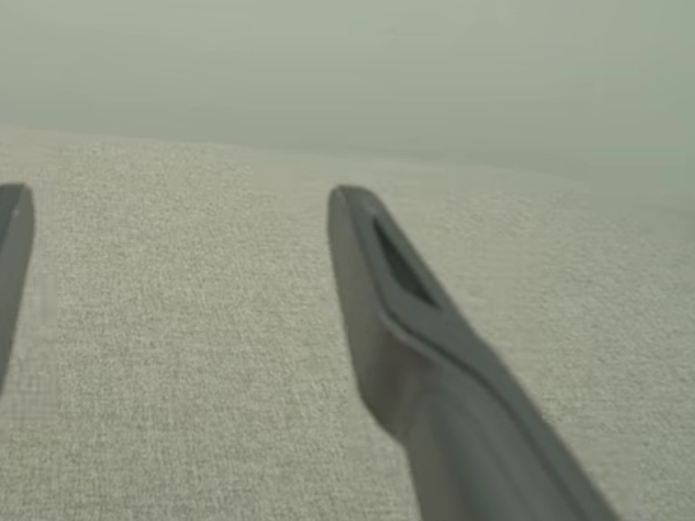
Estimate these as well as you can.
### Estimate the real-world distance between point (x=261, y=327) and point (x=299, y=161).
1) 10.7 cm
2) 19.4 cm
2)

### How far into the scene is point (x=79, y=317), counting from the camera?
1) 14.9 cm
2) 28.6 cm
2)

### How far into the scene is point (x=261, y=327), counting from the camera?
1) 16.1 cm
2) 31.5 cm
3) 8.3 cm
2)

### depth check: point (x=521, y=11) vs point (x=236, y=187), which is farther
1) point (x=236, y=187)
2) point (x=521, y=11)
2)

